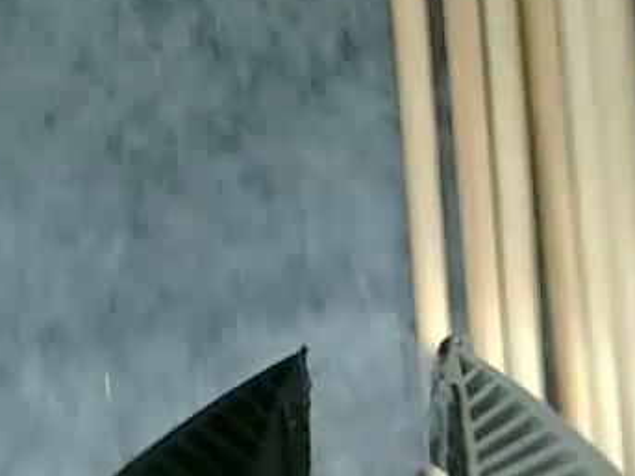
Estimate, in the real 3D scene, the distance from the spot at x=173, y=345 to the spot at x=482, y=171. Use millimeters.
63 mm
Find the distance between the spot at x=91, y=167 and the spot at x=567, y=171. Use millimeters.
82 mm
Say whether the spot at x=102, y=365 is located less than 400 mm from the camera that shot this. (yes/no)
Yes
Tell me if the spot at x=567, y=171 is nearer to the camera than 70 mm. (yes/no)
No
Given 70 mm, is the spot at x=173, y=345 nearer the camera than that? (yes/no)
No
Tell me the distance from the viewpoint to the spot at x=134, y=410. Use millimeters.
156 mm
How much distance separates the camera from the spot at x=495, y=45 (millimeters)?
135 mm
